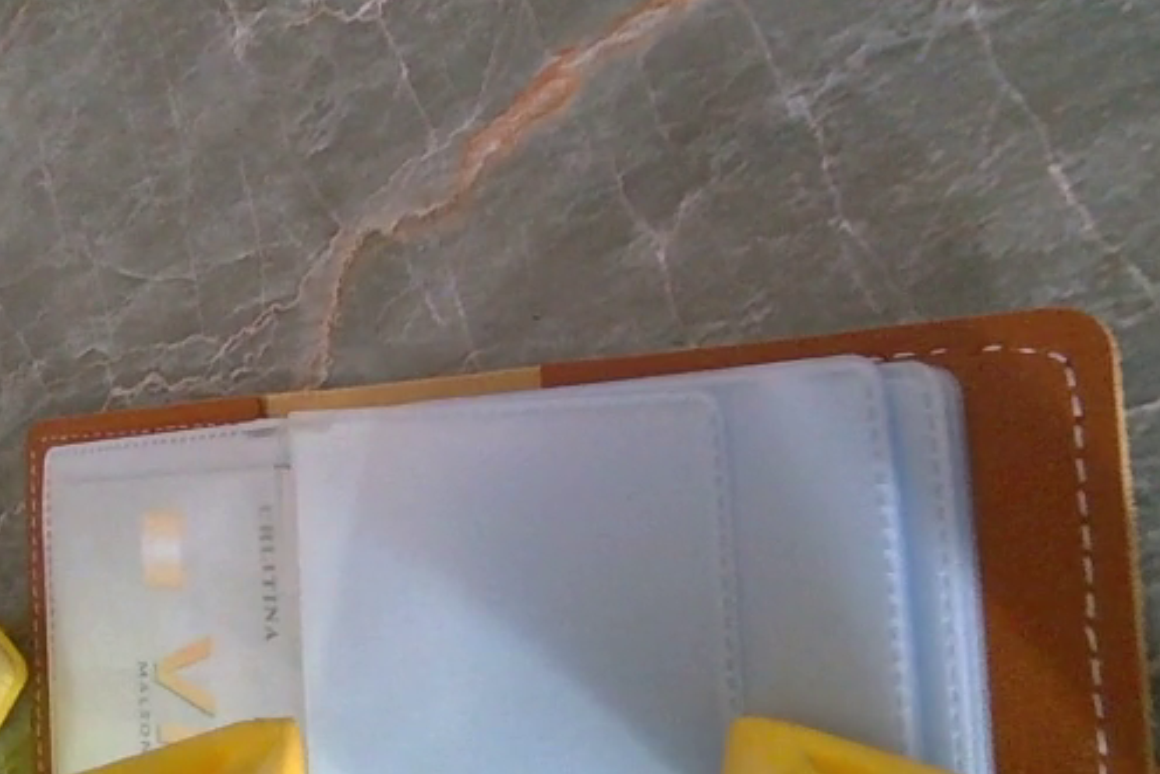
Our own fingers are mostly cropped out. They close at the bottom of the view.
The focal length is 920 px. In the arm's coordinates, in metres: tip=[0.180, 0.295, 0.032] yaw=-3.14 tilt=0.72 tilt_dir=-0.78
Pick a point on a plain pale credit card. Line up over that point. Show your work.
Plain pale credit card: at (506, 662)
Spot straight below the gripper: (554, 744)
Offset right in the picture ≈ -0.006 m
Offset up in the picture ≈ 0.008 m
Picture right, in the arm's axes = (cos(yaw), sin(yaw)) = (cos(-3.14), sin(-3.14)) = (-1.000, -0.002)
Picture up, in the arm's axes = (-sin(yaw), cos(yaw)) = (0.002, -1.000)
Move = offset right × picture right + offset up × picture up = -0.006 × (-1.000, -0.002) + 0.008 × (0.002, -1.000) = (0.006, -0.008) m
Goal = tip + move = (0.180, 0.295) + (0.006, -0.008) = (0.186, 0.287) m
Distance to move = √(0.006² + (-0.008)²) = 0.010 m
Lined up before the move (within 0.02 m)? 0.010 < 0.02, so yes
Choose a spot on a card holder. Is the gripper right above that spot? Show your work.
Card holder: at (1055, 569)
Spot straight below the gripper: (554, 744)
Offset right in the picture ≈ 0.047 m
Offset up in the picture ≈ 0.021 m
Picture right, in the arm's axes = (cos(yaw), sin(yaw)) = (cos(-3.14), sin(-3.14)) = (-1.000, -0.002)
Picture up, in the arm's axes = (-sin(yaw), cos(yaw)) = (0.002, -1.000)
Move = offset right × picture right + offset up × picture up = 0.047 × (-1.000, -0.002) + 0.021 × (0.002, -1.000) = (-0.047, -0.021) m
Goal = tip + move = (0.180, 0.295) + (-0.047, -0.021) = (0.133, 0.274) m
Distance to move = √((-0.047)² + (-0.021)²) = 0.051 m
Lined up (within 0.02 m)? 0.051 ≥ 0.02, so no
